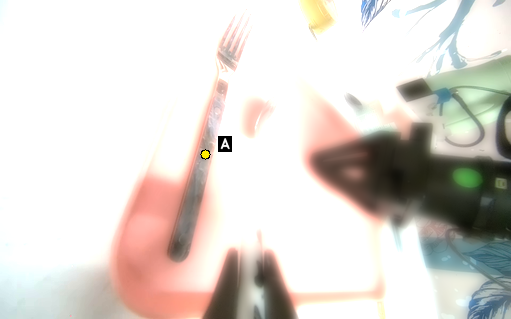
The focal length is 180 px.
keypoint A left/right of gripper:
Left
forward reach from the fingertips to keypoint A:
5.5 cm
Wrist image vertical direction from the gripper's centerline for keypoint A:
Up
